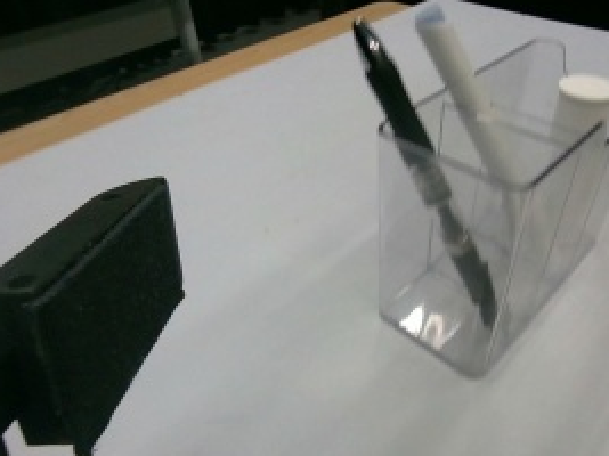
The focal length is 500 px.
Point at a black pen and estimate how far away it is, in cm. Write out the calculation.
Pixel: (384, 78)
Edges: (358, 18), (492, 320)
Size in the image = √((492 - 358)² + (320 - 18)²) = 330 px
Physical size ≈ 12.2 cm
Depth = focal length × physical size / size in the image = 500 × 12.2 / 330 = 18.5 cm
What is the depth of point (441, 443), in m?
0.194
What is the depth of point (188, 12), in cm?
174.4
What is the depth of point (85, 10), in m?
1.676
